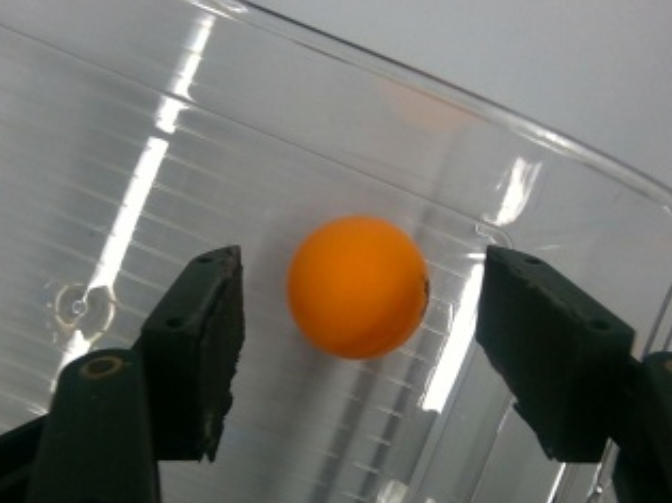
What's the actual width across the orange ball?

Approximately 3.9 centimetres.

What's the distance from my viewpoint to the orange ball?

Approximately 11.9 centimetres.

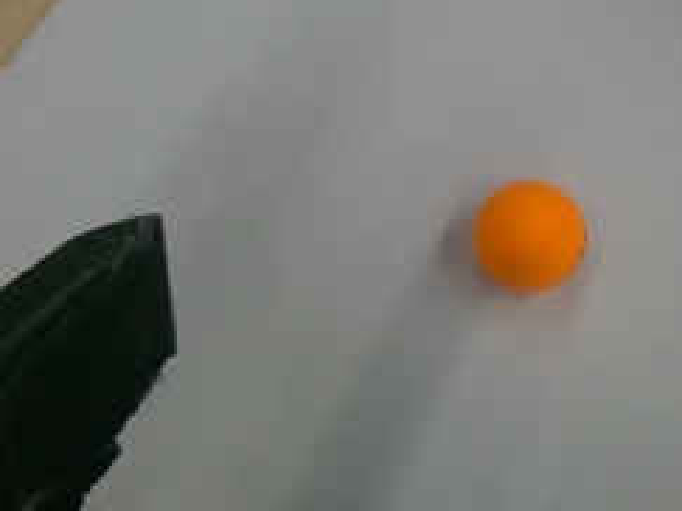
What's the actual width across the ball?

Approximately 3.9 centimetres.

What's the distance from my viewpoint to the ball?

Approximately 21.0 centimetres.

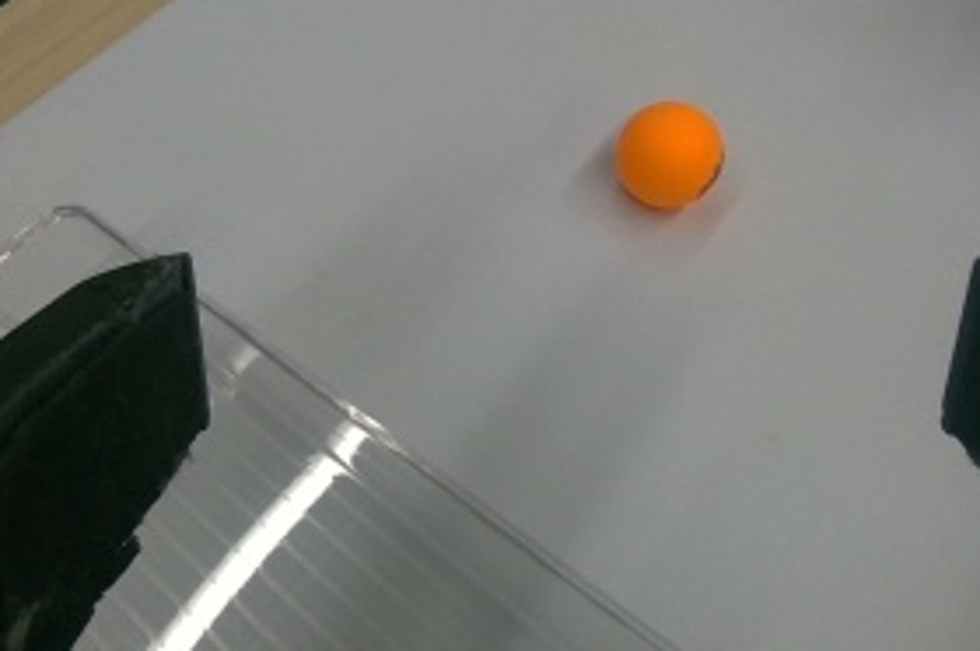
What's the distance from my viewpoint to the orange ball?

Approximately 27.7 centimetres.

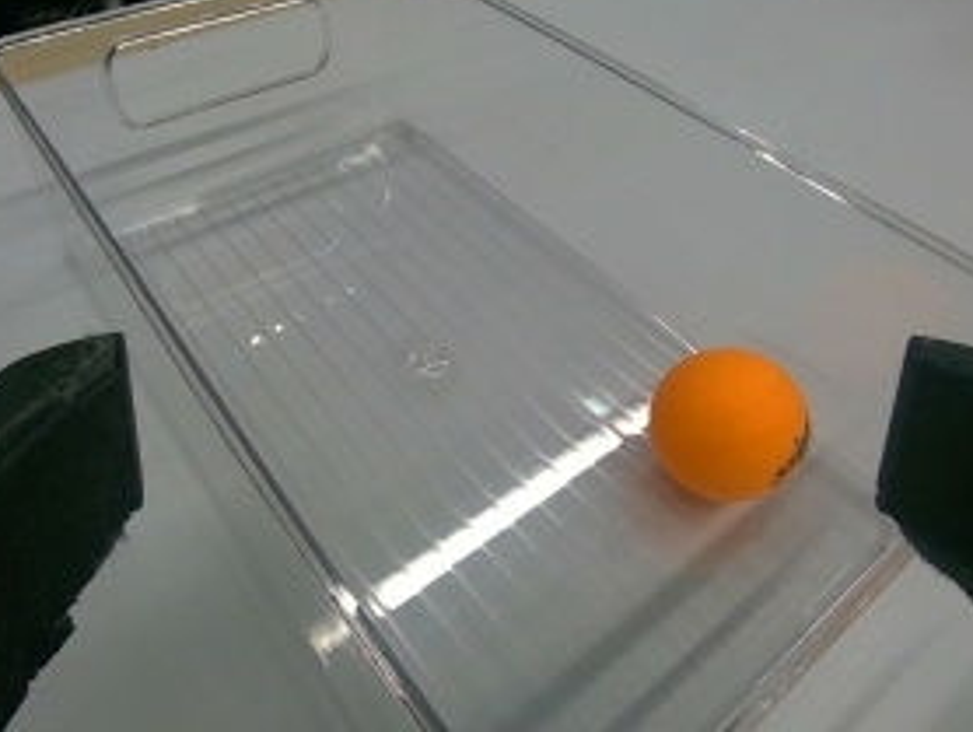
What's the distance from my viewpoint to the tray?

Approximately 39.7 centimetres.

